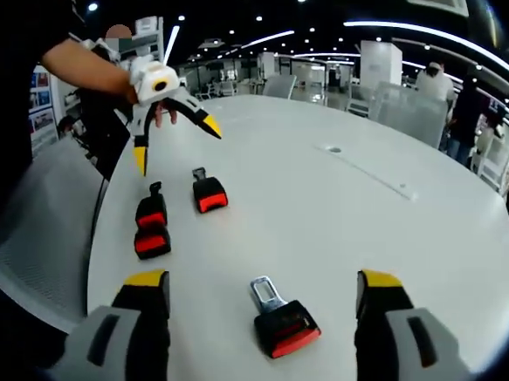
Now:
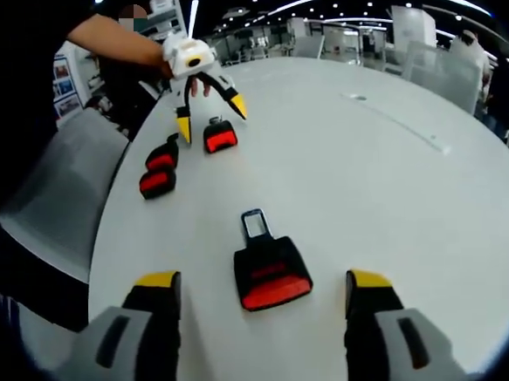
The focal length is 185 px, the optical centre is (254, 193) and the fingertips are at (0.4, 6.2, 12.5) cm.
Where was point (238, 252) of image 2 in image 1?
[258, 317]
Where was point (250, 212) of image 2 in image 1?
[257, 280]
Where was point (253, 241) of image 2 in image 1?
[266, 305]
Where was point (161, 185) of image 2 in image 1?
[159, 247]
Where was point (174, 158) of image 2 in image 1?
[164, 214]
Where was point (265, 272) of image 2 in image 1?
[286, 331]
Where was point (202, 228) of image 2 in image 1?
[211, 294]
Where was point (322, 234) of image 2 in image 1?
[321, 294]
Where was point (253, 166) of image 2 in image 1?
[247, 229]
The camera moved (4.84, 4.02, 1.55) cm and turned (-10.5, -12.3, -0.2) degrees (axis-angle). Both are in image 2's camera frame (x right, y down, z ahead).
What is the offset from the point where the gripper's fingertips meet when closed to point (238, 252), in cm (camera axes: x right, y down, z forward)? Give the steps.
Match in image 1: (258, 317)
Lens distortion: significant, but it mostly cancels in the depth
Corrected for the turn = (258, 317) rotated by (10.5, 12.3, 0.2) degrees = (296, 275)
Disparity in x = 296 - 238 = 58 px
Pixels from centre = 296 - 254 = 42 px
Depth = (focal length · move right - pixels from centre · move ahead) / disparity = (185 · 4.84 - 42 · 1.55) / 58 = (895.4 - 65.1) / 58 = 830.3 / 58 = 14.3 cm
Right of the camera ≈ -1.3 cm
Down from the camera ≈ 4.7 cm
Offset = (right, down, depth) - fingertips = (-1.3, 4.7, 14.3) - (0.4, 6.2, 12.5) = (-1.7, -1.5, 1.8) cm
If I closed now, would that point be between the fingertips? no
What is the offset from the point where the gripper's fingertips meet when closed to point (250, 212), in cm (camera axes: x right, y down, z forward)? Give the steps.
Match in image 1: (257, 280)
Lens distortion: small
Corrected for the turn = (257, 280) rotated by (10.5, 12.3, 0.2) degrees = (296, 243)
Disparity in x = 296 - 250 = 46 px
Pixels from centre = 296 - 254 = 42 px
Depth = (focal length · move right - pixels from centre · move ahead) / disparity = (185 · 4.84 - 42 · 1.55) / 46 = (895.4 - 65.1) / 46 = 830.3 / 46 = 18.1 cm
Right of the camera = (x - centre x) · depth / focal length = (250 - 254) · 18.1 / 185 = -0.4 cm
Down from the camera = (y - centre y) · depth / focal length = (212 - 193) · 18.1 / 185 = 1.9 cm
Offset = (right, down, depth) - fingertips = (-0.4, 1.9, 18.1) - (0.4, 6.2, 12.5) = (-0.8, -4.3, 5.6) cm
If I closed now, would that point be between the fingertips? no
